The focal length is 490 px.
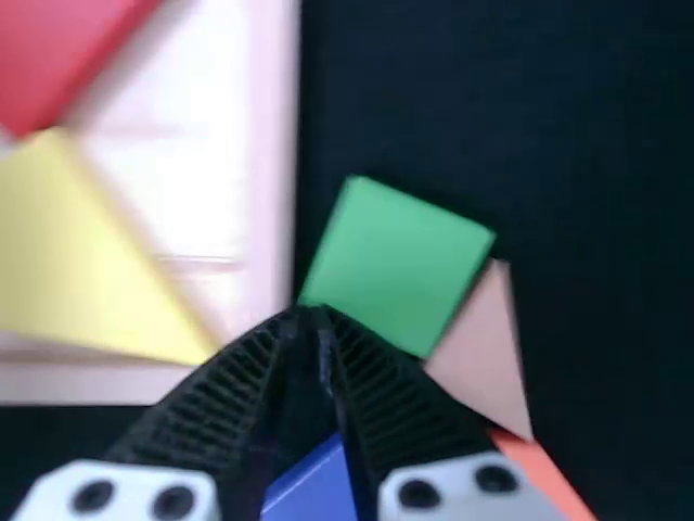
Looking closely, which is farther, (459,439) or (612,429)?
(612,429)

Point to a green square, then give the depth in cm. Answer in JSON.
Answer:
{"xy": [398, 264], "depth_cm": 11.7}

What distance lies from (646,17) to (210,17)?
0.330ft

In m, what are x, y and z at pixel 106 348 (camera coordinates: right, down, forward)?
(-0.062, 0.026, 0.131)

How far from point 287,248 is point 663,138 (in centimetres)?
9.5

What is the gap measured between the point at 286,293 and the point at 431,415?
52 millimetres

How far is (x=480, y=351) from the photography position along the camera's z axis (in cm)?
12.5

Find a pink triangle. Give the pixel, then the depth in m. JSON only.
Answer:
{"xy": [485, 352], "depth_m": 0.125}

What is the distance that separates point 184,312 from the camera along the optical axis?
0.129m

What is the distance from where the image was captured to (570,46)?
0.115 meters

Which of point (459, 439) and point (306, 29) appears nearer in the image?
point (459, 439)

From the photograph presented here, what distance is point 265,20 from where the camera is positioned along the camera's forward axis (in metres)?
0.114

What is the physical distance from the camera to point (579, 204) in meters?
0.122

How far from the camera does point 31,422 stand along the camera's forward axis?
0.444ft

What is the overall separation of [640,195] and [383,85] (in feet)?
0.226

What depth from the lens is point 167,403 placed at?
0.095m

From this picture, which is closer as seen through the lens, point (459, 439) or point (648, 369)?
point (459, 439)

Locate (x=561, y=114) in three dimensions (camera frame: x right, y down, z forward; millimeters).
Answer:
(52, -33, 118)

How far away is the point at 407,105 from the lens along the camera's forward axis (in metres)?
0.117
